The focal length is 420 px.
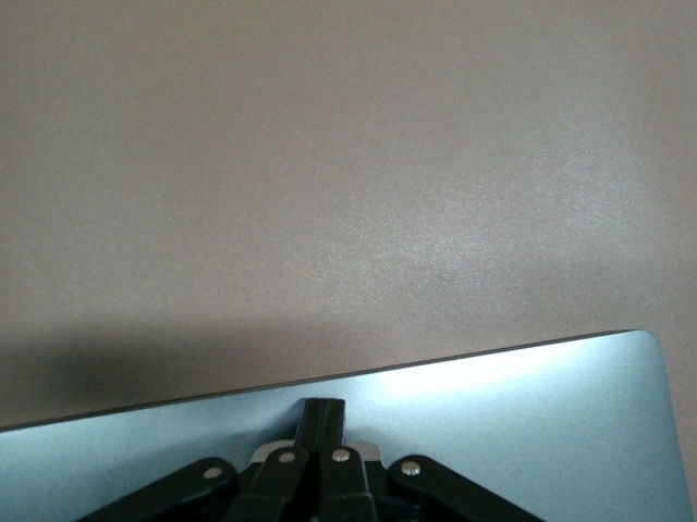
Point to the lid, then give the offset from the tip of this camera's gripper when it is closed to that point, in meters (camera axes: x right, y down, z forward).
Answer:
[524, 413], offset (0.082, 0.000, 0.010)

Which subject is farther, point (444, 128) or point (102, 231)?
point (444, 128)

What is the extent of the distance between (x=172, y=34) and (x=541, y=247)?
0.184 metres

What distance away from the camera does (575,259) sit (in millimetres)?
189

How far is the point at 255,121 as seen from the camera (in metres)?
0.177

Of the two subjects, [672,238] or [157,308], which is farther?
[672,238]

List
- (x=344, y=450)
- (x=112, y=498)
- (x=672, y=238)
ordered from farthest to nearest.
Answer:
(x=672, y=238)
(x=112, y=498)
(x=344, y=450)

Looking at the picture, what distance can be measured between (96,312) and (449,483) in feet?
0.462

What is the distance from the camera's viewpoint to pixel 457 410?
0.171 meters

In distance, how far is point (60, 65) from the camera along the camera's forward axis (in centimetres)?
17.0

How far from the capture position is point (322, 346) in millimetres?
172

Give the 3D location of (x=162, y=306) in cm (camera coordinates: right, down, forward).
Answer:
(-7.4, 1.6, 16.5)

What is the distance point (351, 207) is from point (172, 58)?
0.098m

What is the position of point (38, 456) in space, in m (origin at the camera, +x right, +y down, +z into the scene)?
(-0.112, 0.068, 0.150)

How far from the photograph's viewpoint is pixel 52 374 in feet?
0.519

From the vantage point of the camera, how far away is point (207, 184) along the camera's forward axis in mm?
172

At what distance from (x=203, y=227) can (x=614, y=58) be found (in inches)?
8.17

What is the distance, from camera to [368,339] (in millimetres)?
174
